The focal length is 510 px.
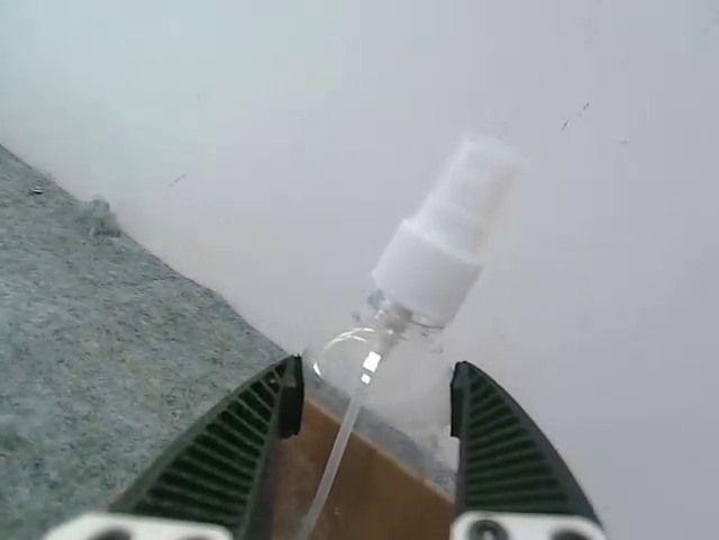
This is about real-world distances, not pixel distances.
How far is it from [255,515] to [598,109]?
21.0 centimetres

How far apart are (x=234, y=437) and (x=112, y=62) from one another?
29.6cm

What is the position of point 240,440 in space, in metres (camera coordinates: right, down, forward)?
(-0.024, 0.032, 0.095)

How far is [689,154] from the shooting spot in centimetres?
21.0

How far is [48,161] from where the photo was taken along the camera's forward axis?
0.337 m

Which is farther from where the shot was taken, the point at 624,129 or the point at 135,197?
the point at 135,197

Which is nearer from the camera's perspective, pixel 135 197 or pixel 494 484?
pixel 494 484

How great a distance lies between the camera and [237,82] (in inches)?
11.03

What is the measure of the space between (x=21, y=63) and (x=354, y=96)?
24.4 cm

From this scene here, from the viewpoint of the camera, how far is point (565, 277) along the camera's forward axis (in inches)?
9.20

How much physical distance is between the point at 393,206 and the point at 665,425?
0.529 feet

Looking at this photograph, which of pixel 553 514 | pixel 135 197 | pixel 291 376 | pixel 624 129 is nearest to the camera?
pixel 553 514

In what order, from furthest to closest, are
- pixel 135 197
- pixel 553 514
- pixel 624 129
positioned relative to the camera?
pixel 135 197 → pixel 624 129 → pixel 553 514

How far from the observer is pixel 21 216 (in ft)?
0.973

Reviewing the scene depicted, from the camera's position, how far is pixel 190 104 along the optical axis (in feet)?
0.963

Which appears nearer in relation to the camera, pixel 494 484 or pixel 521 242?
pixel 494 484

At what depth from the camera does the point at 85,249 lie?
0.974 ft

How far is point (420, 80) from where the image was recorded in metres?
0.245

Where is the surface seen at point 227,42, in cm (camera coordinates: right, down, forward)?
(-7.8, -12.6, 27.9)

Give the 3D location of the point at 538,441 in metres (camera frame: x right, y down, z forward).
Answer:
(0.032, 0.032, 0.097)

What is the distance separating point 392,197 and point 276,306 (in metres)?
0.092

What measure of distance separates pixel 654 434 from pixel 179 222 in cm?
27.6

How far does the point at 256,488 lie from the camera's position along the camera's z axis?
0.288 ft
